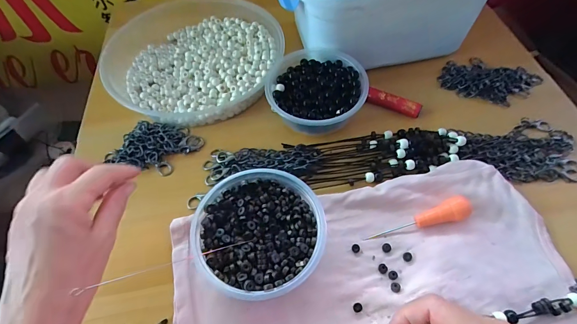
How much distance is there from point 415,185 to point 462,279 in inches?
3.60

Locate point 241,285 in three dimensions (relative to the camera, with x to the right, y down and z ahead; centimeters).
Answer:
(-3.7, 9.5, 24.4)

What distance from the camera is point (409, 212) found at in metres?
0.308

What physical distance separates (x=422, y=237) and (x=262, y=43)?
0.307 metres

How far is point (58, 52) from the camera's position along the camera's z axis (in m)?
0.598

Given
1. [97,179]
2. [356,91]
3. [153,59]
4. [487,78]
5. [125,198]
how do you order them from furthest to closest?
[153,59] > [487,78] > [356,91] > [125,198] > [97,179]

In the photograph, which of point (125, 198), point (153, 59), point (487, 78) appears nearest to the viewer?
point (125, 198)

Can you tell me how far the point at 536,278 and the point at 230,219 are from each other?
269 millimetres

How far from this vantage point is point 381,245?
296 millimetres

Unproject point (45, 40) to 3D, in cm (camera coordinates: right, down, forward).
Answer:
(-44.0, -22.0, 57.4)

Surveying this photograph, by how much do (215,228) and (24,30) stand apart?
1.849ft

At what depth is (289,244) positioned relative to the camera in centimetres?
26.8

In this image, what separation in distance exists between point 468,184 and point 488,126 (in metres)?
0.097

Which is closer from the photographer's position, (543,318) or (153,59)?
(543,318)

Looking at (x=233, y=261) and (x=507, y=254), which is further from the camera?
(x=507, y=254)

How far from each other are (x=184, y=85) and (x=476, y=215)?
359 mm

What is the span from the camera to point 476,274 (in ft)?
0.907

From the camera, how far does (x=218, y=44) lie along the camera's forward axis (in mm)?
434

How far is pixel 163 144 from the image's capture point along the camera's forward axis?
1.178ft

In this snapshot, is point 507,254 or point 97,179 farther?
point 507,254

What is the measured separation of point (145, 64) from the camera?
1.423 ft

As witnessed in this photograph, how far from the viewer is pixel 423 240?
295 millimetres

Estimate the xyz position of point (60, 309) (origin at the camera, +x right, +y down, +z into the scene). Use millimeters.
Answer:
(-143, 93, 199)
